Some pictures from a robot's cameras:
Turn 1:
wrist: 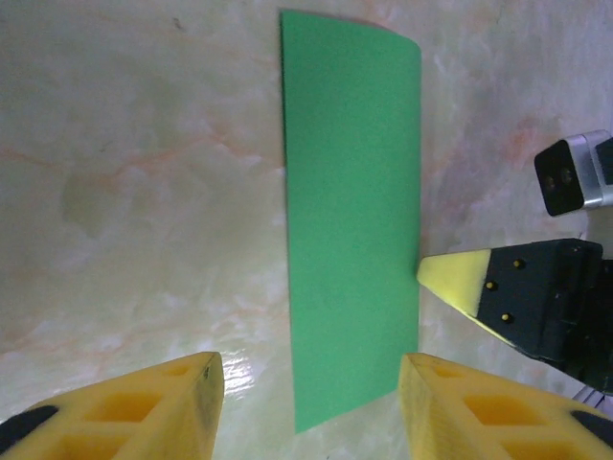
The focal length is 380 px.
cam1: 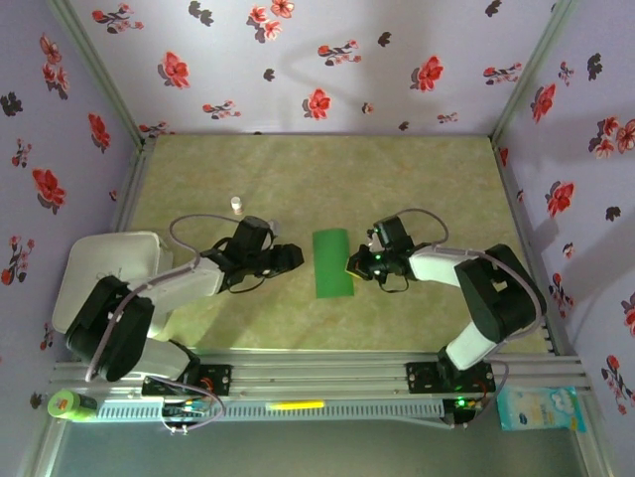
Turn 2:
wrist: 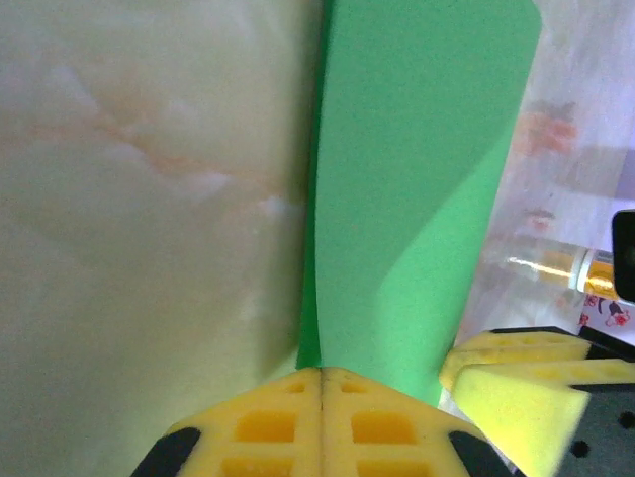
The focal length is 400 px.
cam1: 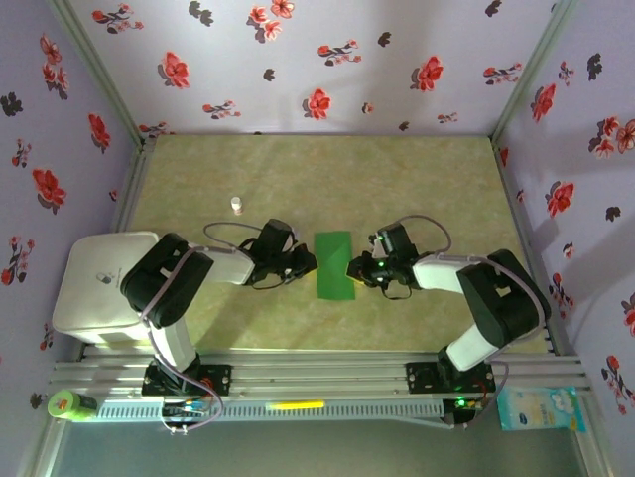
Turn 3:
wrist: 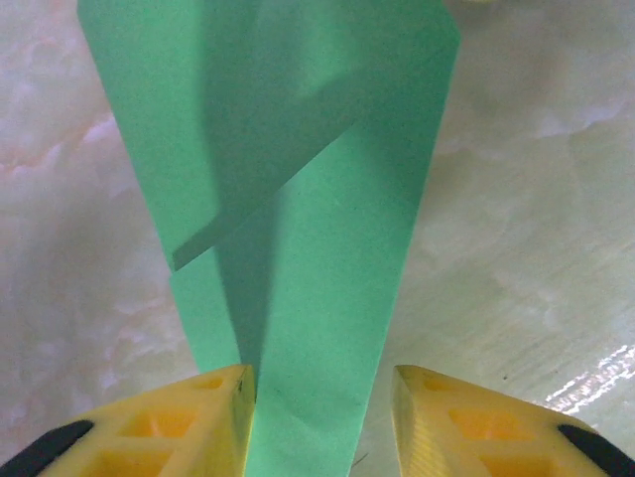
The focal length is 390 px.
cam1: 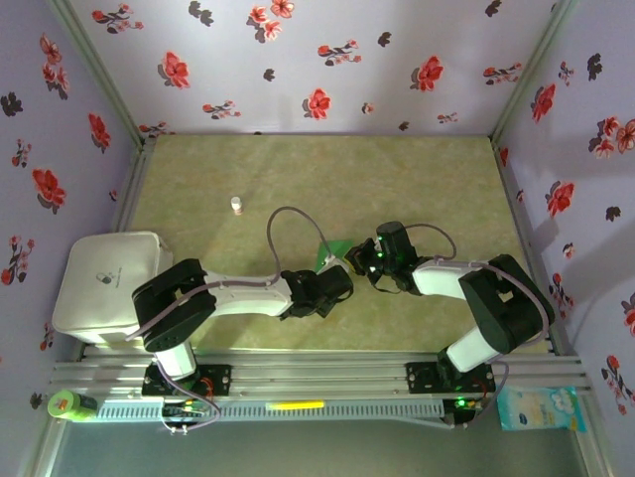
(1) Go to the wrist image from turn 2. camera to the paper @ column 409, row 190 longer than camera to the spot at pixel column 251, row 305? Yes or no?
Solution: Yes
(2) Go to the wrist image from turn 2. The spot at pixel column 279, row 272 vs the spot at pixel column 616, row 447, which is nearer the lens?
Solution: The spot at pixel column 279, row 272
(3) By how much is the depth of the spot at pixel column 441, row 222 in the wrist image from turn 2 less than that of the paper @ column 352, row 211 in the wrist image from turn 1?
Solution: 6.3 centimetres
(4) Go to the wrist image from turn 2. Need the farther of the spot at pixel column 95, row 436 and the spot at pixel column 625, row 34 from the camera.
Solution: The spot at pixel column 625, row 34
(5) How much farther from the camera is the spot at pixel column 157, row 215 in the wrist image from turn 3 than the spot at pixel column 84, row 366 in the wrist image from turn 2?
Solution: 6.2 centimetres
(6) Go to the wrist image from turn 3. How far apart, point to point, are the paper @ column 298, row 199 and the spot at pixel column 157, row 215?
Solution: 4.8 centimetres
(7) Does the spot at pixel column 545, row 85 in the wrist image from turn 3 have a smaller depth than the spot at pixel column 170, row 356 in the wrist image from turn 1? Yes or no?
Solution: Yes
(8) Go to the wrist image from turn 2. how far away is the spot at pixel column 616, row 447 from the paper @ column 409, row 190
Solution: 10.7 centimetres
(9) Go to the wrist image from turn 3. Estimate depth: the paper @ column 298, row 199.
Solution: 10.9 centimetres
